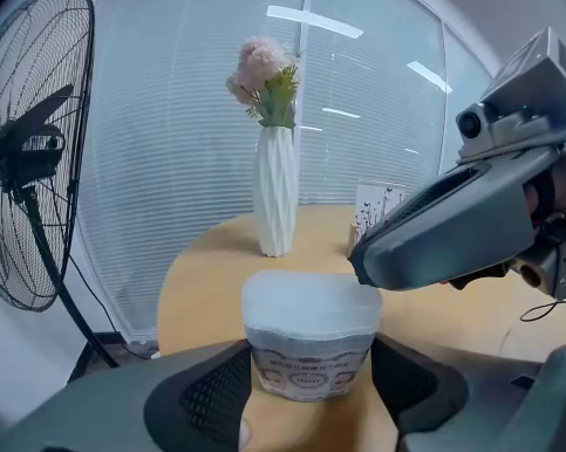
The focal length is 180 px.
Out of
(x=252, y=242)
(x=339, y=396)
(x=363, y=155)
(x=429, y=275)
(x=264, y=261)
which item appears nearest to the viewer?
(x=429, y=275)

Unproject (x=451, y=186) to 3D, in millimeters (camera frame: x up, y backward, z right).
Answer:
(28, -78, 100)

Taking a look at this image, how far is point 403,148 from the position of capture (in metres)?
0.898

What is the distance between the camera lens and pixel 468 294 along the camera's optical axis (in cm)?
16.6

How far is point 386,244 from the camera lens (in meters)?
0.063

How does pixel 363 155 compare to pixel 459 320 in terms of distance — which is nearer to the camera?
pixel 459 320

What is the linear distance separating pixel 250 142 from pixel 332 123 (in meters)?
0.394

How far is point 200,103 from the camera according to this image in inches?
26.30

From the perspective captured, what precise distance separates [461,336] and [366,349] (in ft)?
0.506

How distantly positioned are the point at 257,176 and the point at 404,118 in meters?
1.116

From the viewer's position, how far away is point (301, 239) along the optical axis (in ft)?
1.309

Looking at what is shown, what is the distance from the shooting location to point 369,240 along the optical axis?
76 millimetres

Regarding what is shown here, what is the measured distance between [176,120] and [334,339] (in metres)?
0.913

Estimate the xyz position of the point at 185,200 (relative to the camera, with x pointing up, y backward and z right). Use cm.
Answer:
(11.7, -76.2, -42.9)

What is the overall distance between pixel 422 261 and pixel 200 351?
0.098 metres

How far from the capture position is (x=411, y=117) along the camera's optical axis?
852 millimetres

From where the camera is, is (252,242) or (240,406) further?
(252,242)

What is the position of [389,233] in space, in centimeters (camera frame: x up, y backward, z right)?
(-0.2, -6.7, 4.5)

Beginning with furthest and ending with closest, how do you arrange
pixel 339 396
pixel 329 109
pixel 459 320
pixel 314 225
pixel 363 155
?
pixel 363 155
pixel 329 109
pixel 314 225
pixel 459 320
pixel 339 396

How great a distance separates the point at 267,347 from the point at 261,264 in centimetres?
20.9

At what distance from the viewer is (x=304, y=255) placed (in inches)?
12.47

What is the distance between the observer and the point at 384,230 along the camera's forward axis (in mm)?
74

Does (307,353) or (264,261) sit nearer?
(307,353)
